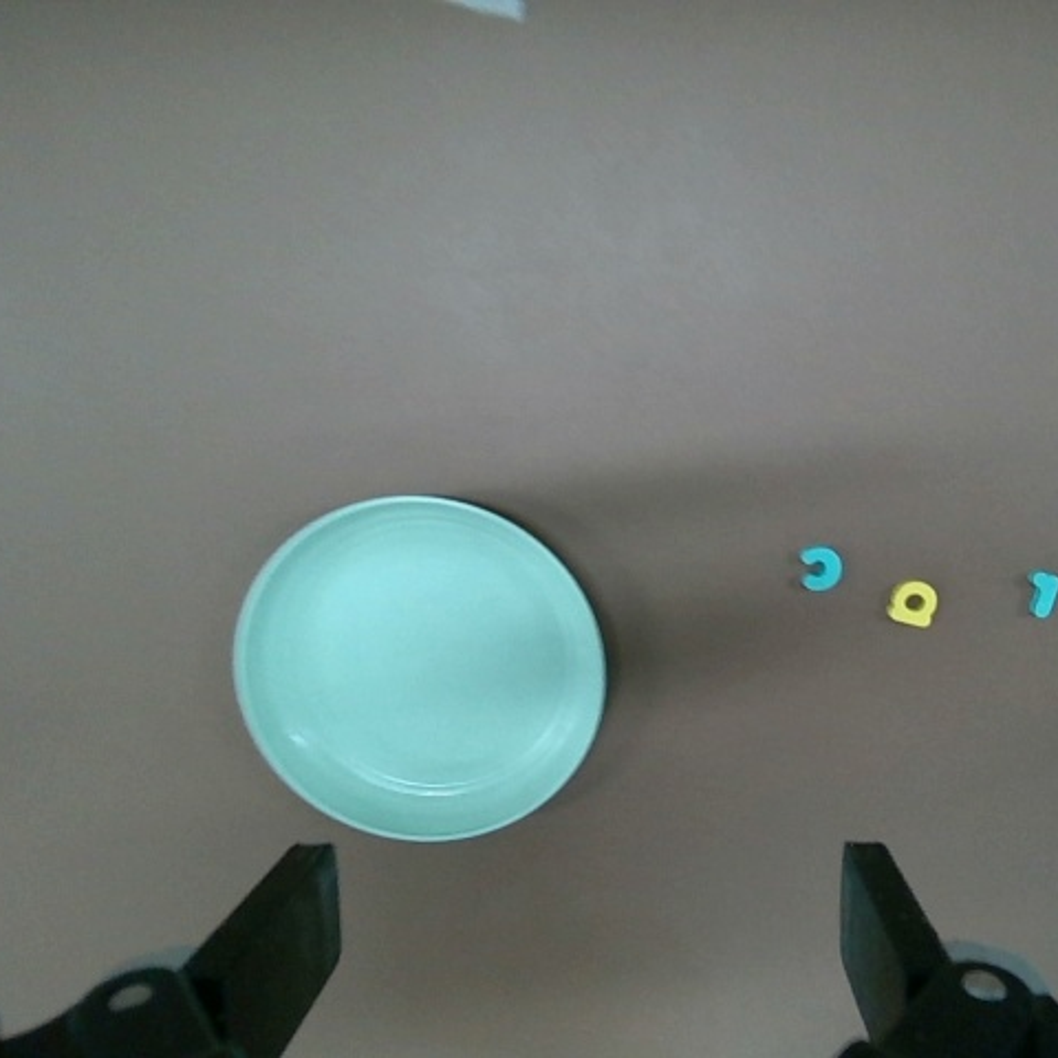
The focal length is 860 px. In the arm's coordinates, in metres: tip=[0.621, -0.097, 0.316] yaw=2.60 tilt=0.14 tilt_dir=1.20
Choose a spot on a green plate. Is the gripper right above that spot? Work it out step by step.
Green plate: pixel (422, 649)
Where the gripper would land: (613, 522)
Gap right in the picture ≈ -0.110 m
Gap up in the picture ≈ -0.070 m
Picture right, in the arm's axes = (cos(yaw), sin(yaw)) = (cos(2.60), sin(2.60)) = (-0.857, 0.516)
Picture up, in the arm's axes = (-sin(yaw), cos(yaw)) = (-0.516, -0.857)
Move = gap right · picture right + gap up · picture up = -0.110 · (-0.857, 0.516) + (-0.070) · (-0.516, -0.857) = (0.130, 0.003) m
New position = tip + move = (0.621, -0.097) + (0.130, 0.003) = (0.751, -0.094) m
Length of the move = √(0.130² + 0.003²) = 0.130 m
Lined up (within 0.02 m)? 0.130 ≥ 0.02, so no
